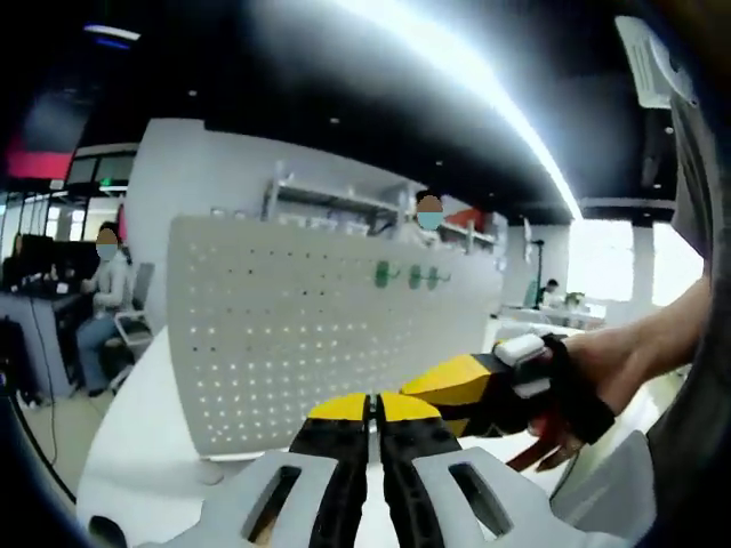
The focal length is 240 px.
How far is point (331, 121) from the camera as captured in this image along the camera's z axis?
2.32 meters

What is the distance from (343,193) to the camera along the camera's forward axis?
8.088ft

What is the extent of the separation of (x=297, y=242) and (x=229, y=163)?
9.151 ft

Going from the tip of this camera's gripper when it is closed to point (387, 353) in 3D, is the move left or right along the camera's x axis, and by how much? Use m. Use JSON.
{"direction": "right", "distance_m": 0.036}

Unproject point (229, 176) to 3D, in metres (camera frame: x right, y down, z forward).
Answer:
(-1.613, -1.186, 2.279)

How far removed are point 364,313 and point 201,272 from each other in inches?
9.92

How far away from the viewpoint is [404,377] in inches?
18.01

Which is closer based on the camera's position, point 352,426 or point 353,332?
point 352,426

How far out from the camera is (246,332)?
285 millimetres

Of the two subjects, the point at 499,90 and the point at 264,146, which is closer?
the point at 499,90

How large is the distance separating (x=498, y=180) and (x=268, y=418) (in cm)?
424.7

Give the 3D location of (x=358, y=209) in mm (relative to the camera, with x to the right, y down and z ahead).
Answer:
(-140, -887, 3000)

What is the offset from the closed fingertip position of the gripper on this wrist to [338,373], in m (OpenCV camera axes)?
(-0.047, 0.102, 0.246)

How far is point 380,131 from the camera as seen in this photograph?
252.5cm

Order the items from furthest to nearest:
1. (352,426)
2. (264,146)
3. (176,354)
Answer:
(264,146)
(176,354)
(352,426)

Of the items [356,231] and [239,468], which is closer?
[239,468]

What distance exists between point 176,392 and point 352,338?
466mm

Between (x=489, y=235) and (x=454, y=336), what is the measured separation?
4630 mm

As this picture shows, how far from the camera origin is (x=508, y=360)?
0.12 metres

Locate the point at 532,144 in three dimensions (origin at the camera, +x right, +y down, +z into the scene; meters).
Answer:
(1.933, -1.593, 2.047)

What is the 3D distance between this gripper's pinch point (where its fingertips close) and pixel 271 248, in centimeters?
23.2

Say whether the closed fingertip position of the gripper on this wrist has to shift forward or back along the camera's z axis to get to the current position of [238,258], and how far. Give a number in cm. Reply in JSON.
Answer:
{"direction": "forward", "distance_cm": 14.9}

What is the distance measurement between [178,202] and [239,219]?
2680 mm

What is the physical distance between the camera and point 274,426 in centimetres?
31.2

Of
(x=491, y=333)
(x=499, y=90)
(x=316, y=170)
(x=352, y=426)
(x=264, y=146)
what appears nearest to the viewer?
(x=352, y=426)

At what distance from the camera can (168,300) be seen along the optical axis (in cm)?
22.3

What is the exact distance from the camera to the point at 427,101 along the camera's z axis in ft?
6.30
